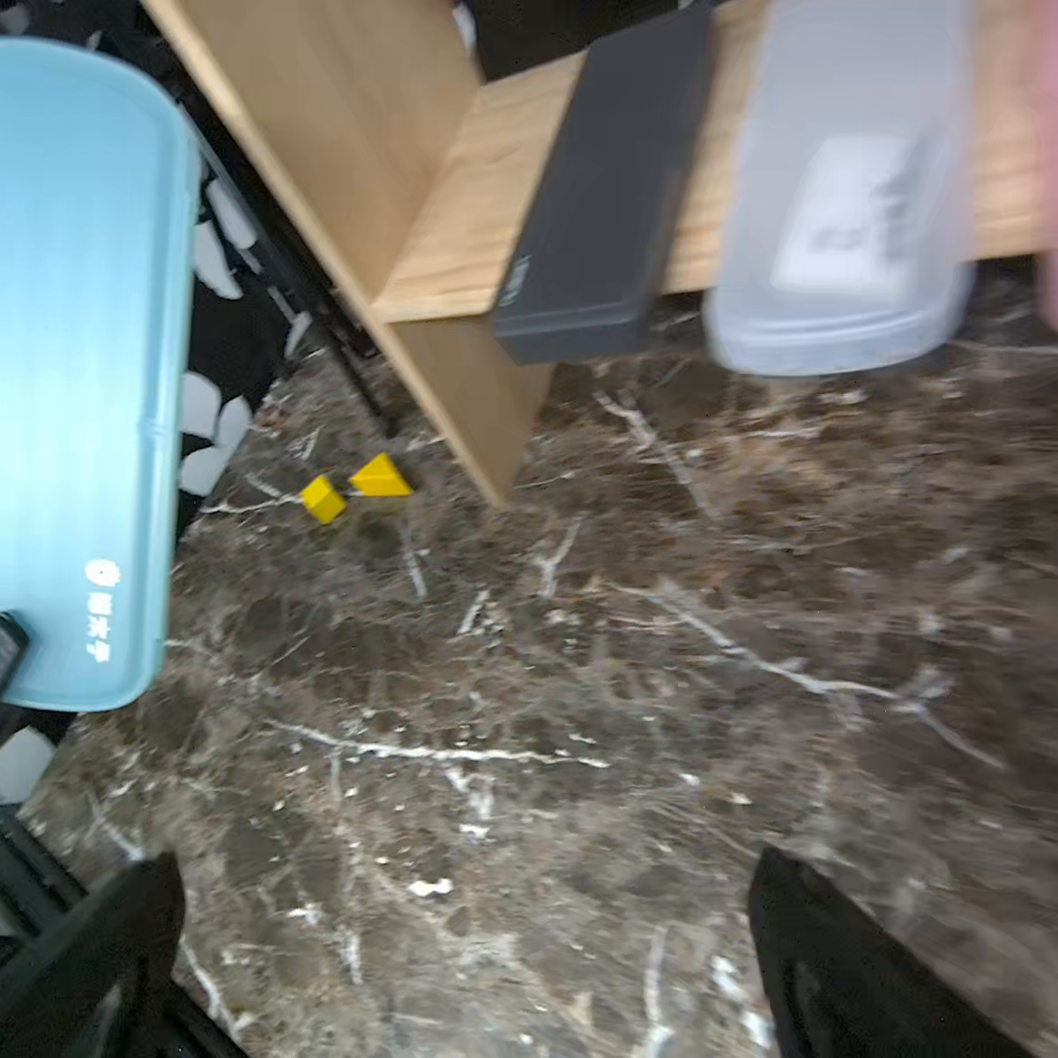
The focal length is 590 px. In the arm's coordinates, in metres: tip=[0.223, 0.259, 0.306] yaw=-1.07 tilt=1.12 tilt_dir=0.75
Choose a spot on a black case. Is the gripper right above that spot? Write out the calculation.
Black case: pixel (581, 284)
Going straight down, the gripper lands at: (715, 951)
Gap right in the picture ≈ 0.025 m (measured in the arm's xy plane; from this camera angle, the point appears left of the landing spot)
Gap up in the picture ≈ 0.211 m
Picture right, in the arm's axes = (cos(yaw), sin(yaw)) = (cos(-1.07), sin(-1.07)) = (0.480, -0.877)
Picture up, in the arm's axes = (-sin(yaw), cos(yaw)) = (0.877, 0.480)
Move = gap right · picture right + gap up · picture up = 0.025 · (0.480, -0.877) + 0.211 · (0.877, 0.480) = (0.197, 0.079) m
New position = tip + move = (0.223, 0.259) + (0.197, 0.079) = (0.420, 0.338) m
Length of the move = √(0.197² + 0.079²) = 0.212 m
Lined up (within 0.02 m)? 0.212 ≥ 0.02, so no
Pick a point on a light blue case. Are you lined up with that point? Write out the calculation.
Light blue case: pixel (70, 137)
Going straight down, the gripper lands at: (715, 951)
Gap right in the picture ≈ -0.106 m
Gap up in the picture ≈ 0.197 m
Picture right, in the arm's axes = (cos(yaw), sin(yaw)) = (cos(-1.07), sin(-1.07)) = (0.480, -0.877)
Picture up, in the arm's axes = (-sin(yaw), cos(yaw)) = (0.877, 0.480)
Move = gap right · picture right + gap up · picture up = -0.106 · (0.480, -0.877) + 0.197 · (0.877, 0.480) = (0.122, 0.188) m
New position = tip + move = (0.223, 0.259) + (0.122, 0.188) = (0.345, 0.447) m
Length of the move = √(0.122² + 0.188²) = 0.224 m
Lined up (within 0.02 m)? 0.224 ≥ 0.02, so no
